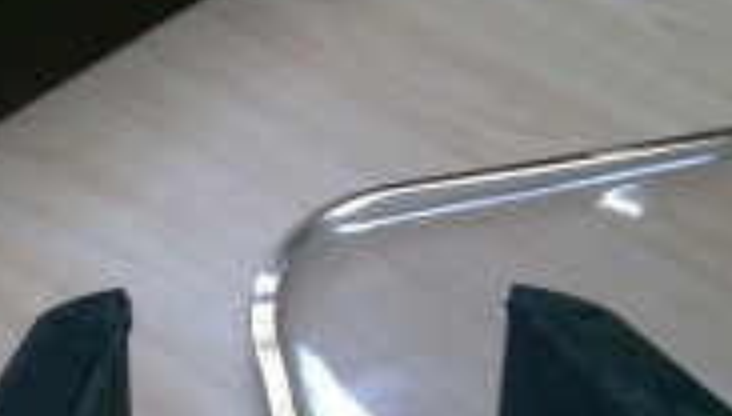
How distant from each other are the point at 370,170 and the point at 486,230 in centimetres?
3.3

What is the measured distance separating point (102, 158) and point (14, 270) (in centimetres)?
4.1

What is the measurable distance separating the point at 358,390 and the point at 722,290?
3.35 inches

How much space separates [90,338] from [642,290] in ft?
0.494

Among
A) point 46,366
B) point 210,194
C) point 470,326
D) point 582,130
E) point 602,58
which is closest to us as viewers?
point 46,366

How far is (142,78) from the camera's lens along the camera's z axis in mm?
247

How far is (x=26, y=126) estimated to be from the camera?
0.758 feet

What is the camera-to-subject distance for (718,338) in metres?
0.194

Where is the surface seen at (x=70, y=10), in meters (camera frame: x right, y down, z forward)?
(-0.081, -0.054, 0.233)

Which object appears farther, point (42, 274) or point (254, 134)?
point (254, 134)

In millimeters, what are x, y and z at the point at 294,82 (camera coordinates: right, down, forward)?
(-21, -35, 247)

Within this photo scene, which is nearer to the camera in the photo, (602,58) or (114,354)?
(114,354)

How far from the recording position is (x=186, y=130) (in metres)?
0.232

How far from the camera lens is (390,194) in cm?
21.8

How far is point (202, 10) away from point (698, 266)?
0.158 meters

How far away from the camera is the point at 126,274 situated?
0.198 m

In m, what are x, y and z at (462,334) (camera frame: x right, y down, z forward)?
(0.020, 0.027, 0.191)

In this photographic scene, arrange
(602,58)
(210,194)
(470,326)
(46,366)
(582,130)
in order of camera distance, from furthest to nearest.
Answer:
1. (602,58)
2. (582,130)
3. (210,194)
4. (470,326)
5. (46,366)

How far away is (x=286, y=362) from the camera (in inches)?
7.24

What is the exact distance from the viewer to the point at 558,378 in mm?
83

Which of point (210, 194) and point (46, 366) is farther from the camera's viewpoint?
point (210, 194)

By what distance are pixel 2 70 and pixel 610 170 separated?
158 mm

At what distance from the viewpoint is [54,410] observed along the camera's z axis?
0.066m
